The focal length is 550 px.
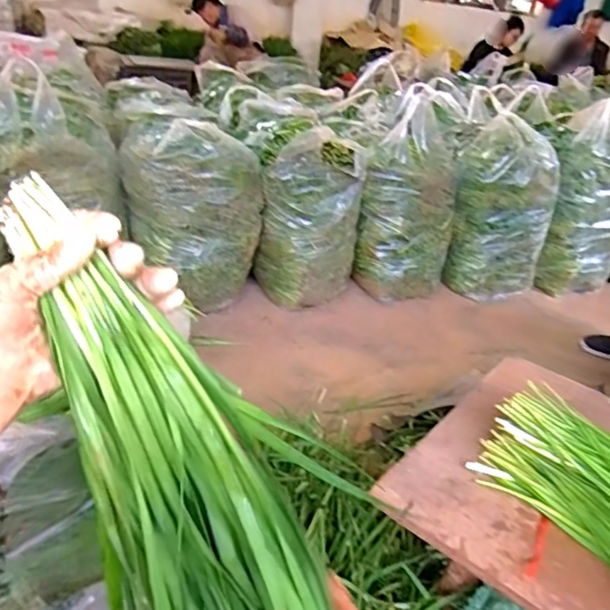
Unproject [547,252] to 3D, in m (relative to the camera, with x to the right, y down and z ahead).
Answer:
(0.817, -0.178, 1.838)

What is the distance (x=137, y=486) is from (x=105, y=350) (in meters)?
0.083

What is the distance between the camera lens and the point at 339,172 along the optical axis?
4.877 feet

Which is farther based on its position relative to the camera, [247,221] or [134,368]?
[247,221]

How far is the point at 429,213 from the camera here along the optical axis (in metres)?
1.645

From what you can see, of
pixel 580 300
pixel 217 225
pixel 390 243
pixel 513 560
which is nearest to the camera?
pixel 513 560

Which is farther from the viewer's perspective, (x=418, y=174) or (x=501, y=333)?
(x=501, y=333)

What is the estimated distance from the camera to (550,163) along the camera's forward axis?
5.486ft

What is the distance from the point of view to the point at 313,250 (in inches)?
60.52

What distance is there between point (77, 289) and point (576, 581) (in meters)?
0.529

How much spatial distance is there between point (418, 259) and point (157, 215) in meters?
0.785

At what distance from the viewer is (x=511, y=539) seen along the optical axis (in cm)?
56.5

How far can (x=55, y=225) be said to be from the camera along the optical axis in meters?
0.306

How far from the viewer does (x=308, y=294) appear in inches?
62.99

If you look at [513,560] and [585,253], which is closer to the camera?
[513,560]

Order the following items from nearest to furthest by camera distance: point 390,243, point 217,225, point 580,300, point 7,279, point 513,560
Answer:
point 7,279 < point 513,560 < point 217,225 < point 390,243 < point 580,300

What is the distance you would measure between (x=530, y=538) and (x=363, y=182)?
117.3 centimetres

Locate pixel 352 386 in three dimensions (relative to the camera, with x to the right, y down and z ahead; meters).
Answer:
(0.119, 0.205, 1.373)

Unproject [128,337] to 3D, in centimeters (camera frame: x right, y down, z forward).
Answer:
(-10.3, 1.9, 31.8)

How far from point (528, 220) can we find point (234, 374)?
1049 mm

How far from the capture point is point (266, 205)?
1.508 metres

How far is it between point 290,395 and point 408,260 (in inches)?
23.66

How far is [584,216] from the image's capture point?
1.759 meters
